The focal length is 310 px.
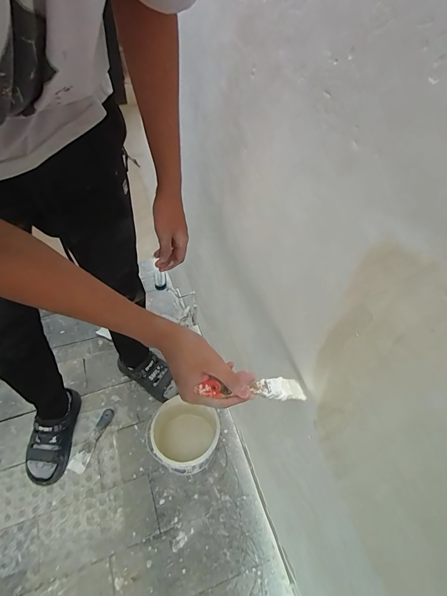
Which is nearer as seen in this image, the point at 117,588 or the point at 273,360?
the point at 273,360

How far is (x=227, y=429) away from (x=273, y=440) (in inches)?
15.59

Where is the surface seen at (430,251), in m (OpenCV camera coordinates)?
(0.151, -0.034, 0.229)

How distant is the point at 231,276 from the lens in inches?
27.43

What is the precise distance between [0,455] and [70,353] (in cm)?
43.5

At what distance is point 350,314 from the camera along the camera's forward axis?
0.332 metres

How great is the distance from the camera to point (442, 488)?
27.7 centimetres

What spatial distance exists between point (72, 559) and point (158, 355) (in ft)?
1.936

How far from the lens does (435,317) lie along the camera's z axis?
9.40 inches

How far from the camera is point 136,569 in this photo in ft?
2.705

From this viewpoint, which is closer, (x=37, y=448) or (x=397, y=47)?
(x=397, y=47)

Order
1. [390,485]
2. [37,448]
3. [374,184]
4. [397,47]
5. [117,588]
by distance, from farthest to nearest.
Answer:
[37,448] → [117,588] → [390,485] → [374,184] → [397,47]

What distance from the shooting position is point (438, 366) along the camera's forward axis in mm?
245

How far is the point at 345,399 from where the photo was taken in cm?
38.2

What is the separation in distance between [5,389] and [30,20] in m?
1.157

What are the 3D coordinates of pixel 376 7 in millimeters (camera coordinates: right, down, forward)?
(109, -207, 224)

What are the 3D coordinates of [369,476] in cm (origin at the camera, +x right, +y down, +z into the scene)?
(17.5, 21.4, 37.7)

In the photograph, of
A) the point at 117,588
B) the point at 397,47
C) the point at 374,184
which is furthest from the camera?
the point at 117,588

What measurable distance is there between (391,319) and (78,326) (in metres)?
1.369

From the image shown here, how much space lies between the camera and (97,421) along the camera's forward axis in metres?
1.032

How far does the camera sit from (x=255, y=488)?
95.1 cm

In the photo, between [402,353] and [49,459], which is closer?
[402,353]

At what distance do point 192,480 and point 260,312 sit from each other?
2.186ft
